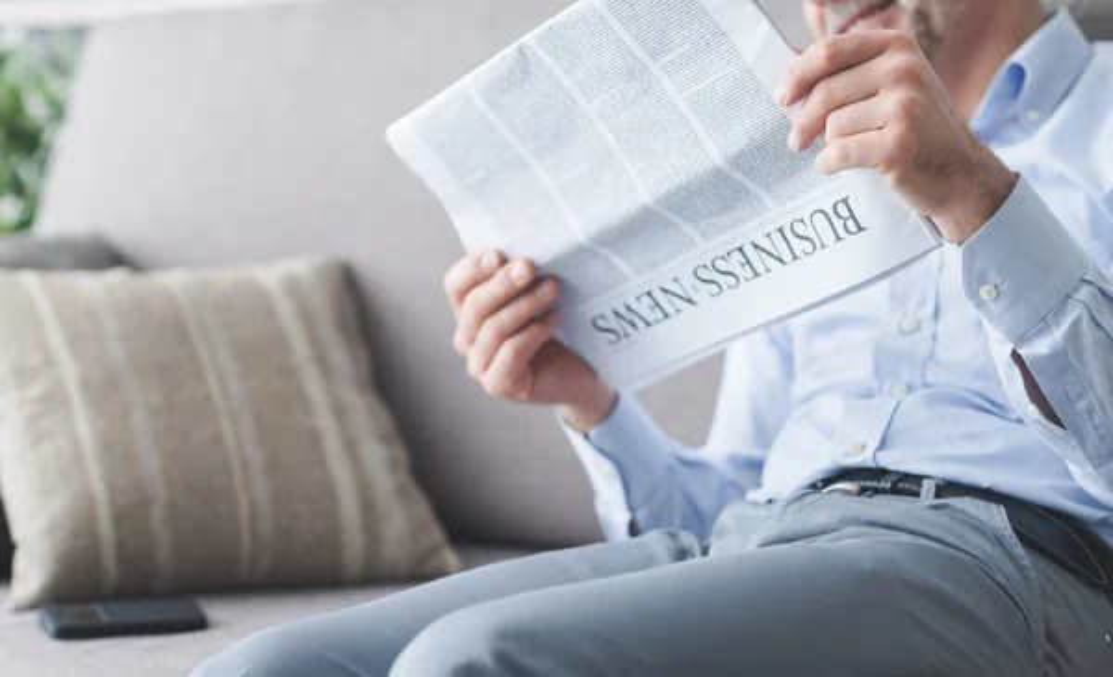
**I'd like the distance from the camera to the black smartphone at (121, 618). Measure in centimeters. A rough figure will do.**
212 centimeters

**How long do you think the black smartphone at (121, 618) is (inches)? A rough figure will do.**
5 inches

